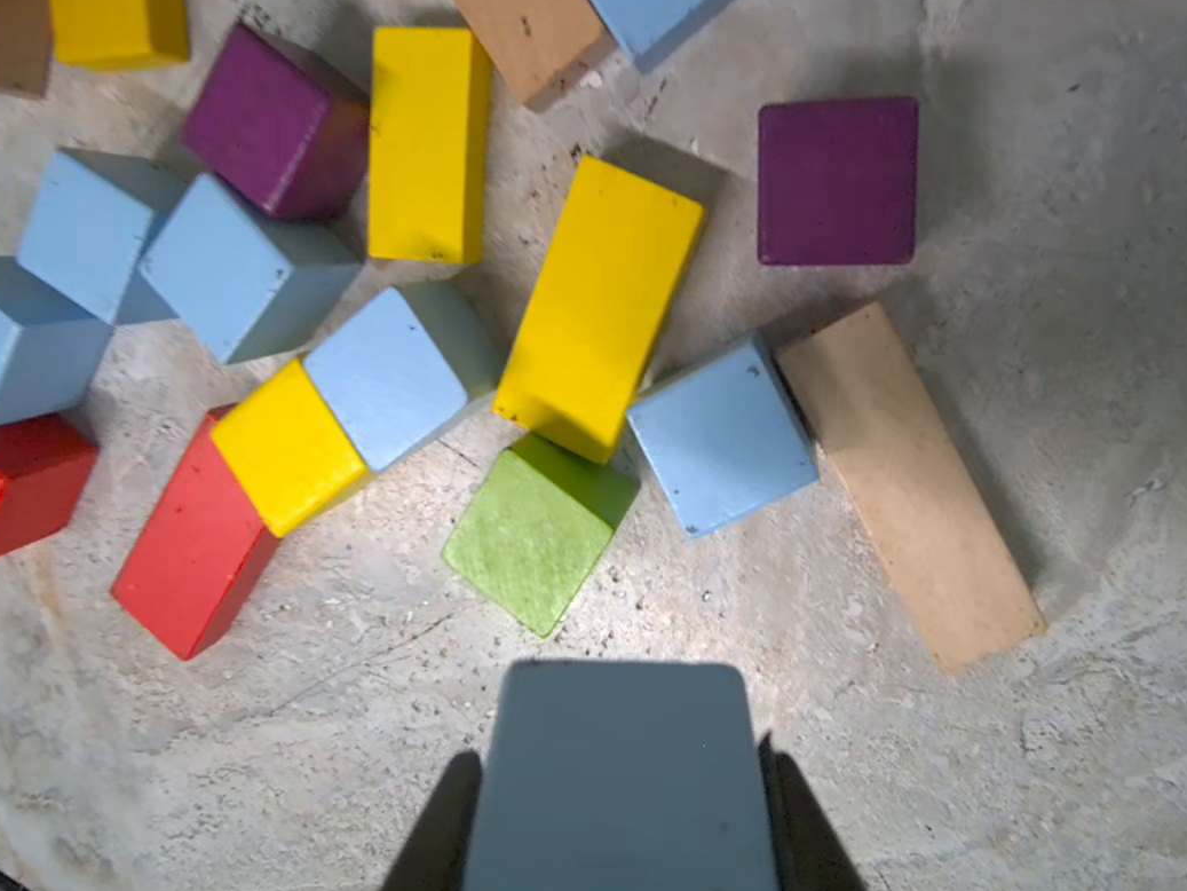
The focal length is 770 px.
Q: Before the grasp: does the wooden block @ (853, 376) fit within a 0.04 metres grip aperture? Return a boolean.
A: True
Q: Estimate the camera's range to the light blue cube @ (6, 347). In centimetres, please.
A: Approx. 19.1 centimetres.
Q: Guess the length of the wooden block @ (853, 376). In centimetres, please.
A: Approx. 7.5 centimetres.
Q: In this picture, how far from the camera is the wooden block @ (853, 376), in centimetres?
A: Approx. 16.5 centimetres.
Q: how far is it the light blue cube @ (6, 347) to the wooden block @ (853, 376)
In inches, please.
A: Approx. 8.0 inches.
